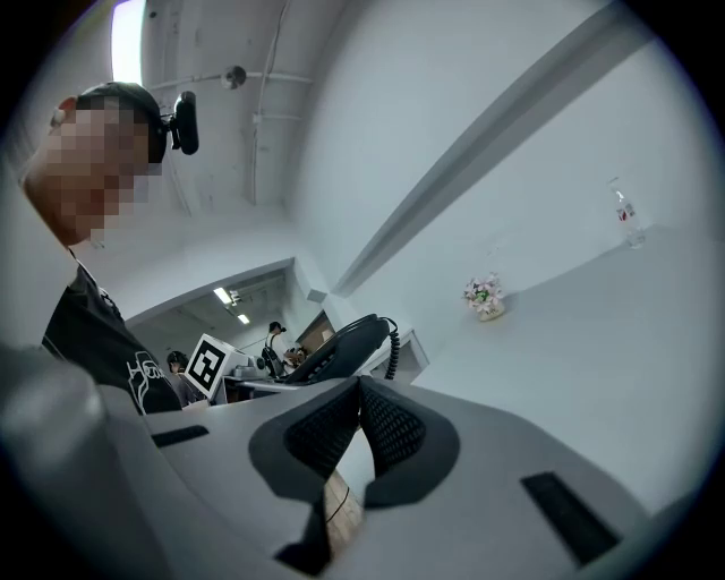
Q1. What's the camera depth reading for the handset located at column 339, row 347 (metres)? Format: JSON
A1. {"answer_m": 0.19}

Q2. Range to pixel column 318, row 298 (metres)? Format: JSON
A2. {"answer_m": 1.99}

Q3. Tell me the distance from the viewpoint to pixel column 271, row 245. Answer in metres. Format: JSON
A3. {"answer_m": 1.82}

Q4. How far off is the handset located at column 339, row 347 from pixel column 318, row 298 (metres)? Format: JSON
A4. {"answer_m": 1.87}

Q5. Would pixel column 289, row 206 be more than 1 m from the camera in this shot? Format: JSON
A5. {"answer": true}

